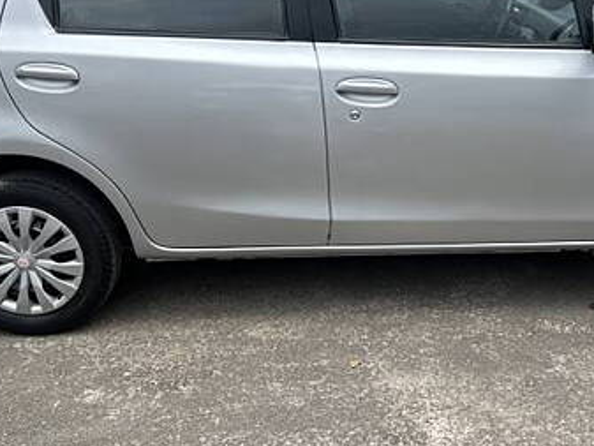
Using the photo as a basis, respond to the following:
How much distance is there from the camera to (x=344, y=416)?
3260 mm

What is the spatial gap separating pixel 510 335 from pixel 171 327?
136 cm

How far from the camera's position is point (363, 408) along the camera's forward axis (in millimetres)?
3301

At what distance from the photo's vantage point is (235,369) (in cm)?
360

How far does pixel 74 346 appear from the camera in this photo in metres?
3.86

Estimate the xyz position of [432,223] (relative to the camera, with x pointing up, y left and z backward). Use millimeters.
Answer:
(0, -529, -3689)

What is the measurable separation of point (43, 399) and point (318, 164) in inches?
50.4

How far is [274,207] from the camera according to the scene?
370cm

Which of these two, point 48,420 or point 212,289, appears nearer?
point 48,420

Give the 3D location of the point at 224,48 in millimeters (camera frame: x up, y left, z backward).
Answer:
(650, 267, -3555)

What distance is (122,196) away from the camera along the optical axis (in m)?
3.72

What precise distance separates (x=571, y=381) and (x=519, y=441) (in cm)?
43

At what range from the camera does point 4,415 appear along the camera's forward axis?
11.2ft

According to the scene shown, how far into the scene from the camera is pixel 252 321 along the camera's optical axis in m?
3.96

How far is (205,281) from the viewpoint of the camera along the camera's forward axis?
4360 mm

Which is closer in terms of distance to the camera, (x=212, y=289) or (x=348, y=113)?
(x=348, y=113)

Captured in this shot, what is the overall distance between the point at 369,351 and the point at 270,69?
3.71ft

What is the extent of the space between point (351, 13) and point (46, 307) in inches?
65.0

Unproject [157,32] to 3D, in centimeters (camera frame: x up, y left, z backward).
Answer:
(71, 52, -360)

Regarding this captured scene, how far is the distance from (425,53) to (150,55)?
102 centimetres

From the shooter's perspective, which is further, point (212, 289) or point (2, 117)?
point (212, 289)
